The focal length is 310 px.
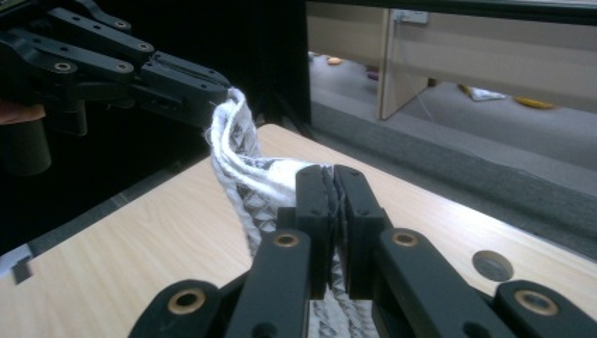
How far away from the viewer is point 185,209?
1.816 feet

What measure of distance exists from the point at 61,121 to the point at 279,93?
1.524 m

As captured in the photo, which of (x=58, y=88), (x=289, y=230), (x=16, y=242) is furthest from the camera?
(x=16, y=242)

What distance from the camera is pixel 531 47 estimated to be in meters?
1.211

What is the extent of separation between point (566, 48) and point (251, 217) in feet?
5.022

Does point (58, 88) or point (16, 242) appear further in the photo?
point (16, 242)

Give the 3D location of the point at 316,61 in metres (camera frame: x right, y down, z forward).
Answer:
(0.162, -0.963, 2.740)

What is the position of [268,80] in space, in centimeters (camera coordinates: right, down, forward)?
(-15.3, -45.3, 157.8)

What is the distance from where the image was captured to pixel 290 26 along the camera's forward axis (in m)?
1.344

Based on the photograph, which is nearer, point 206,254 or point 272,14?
point 206,254

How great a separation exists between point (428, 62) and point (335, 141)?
627mm

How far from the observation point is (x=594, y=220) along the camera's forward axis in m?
1.188

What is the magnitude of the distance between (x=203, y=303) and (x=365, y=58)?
1865 millimetres

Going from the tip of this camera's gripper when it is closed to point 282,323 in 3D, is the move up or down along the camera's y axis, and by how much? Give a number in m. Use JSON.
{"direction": "down", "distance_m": 0.017}

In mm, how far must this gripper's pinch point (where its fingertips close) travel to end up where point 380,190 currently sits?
453

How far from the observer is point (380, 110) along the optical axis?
1843 mm

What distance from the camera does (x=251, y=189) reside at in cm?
9.6

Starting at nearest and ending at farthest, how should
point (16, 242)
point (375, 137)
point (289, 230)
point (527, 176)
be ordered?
point (289, 230), point (16, 242), point (527, 176), point (375, 137)

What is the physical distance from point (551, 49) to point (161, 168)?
1.662m

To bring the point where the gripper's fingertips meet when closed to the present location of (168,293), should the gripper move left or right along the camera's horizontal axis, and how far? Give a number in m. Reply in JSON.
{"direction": "left", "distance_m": 0.033}

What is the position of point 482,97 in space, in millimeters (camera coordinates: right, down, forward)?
(1174, -452, 1939)

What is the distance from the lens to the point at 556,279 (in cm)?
38.8

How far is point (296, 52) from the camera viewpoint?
1.406m

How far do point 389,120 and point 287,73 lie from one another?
28.60 inches

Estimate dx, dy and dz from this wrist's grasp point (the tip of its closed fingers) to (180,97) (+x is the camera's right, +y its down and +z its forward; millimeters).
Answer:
(-68, -42, 41)

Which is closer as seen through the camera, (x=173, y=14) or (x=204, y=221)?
(x=204, y=221)

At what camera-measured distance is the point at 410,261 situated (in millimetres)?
62
